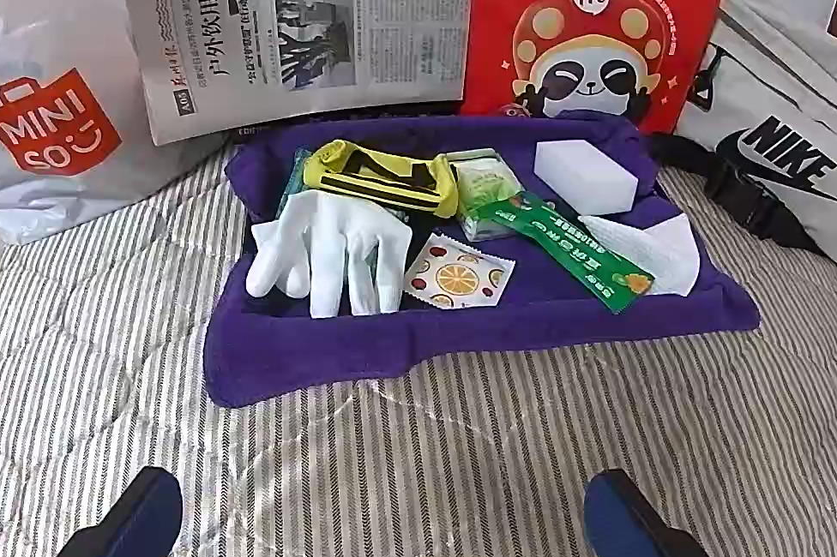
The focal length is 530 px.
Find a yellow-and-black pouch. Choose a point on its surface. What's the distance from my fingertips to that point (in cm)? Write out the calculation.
Where the fingertips would meet: at (383, 464), depth ≈ 13.1 cm
Yellow-and-black pouch: at (382, 178), depth ≈ 35.3 cm
Ahead = object depth - fingertip depth = 35.3 - 13.1 = 22.2 cm
Right of the fingertips ≈ -0.1 cm
Down from the fingertips ≈ -13.7 cm
Distance = sqrt(ahead^2 + right^2 + down^2) = sqrt(22.2^2 + (-0.1)^2 + (-13.7)^2) = 26.1 cm
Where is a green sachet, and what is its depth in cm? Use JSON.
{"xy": [582, 253], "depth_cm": 33.7}
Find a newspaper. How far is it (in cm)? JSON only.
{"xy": [296, 0], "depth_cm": 34.3}
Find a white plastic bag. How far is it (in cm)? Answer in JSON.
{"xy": [22, 59], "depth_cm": 24.3}
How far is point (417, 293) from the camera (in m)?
0.35
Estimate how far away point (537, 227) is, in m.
0.35
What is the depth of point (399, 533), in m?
0.27
